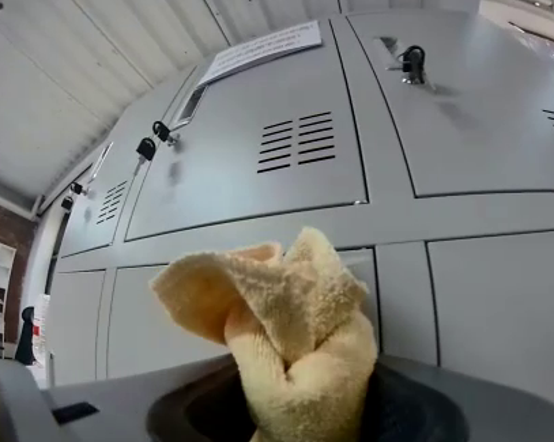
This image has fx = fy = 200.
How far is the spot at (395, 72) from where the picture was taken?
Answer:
Roughly 174 mm.
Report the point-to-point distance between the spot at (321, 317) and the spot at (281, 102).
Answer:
Roughly 217 mm.
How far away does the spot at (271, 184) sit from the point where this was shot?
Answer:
Roughly 162 mm.
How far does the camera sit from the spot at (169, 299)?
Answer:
Roughly 85 mm.
